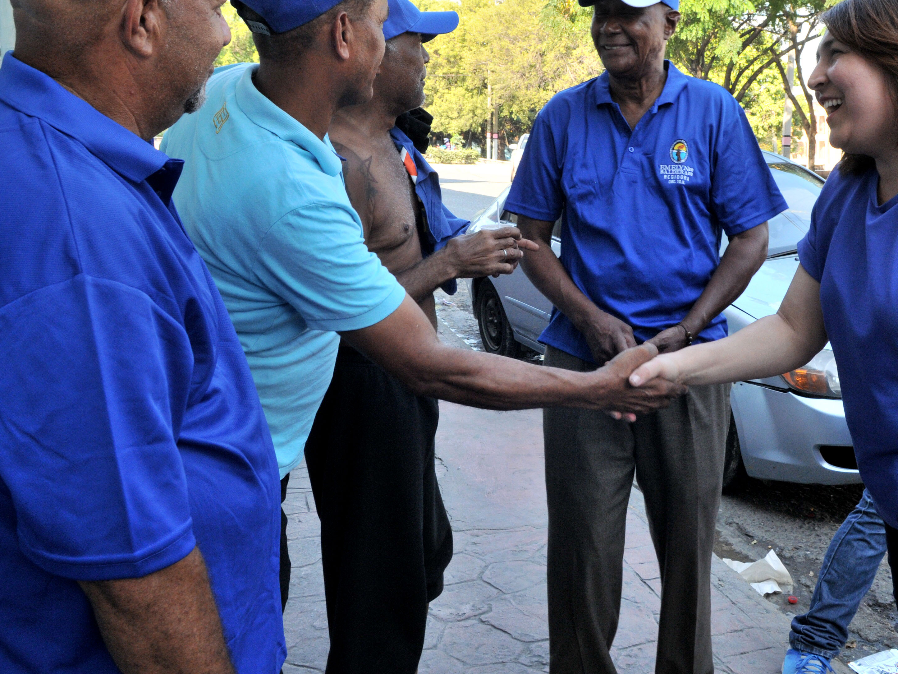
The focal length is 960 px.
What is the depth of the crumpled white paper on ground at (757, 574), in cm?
414.1
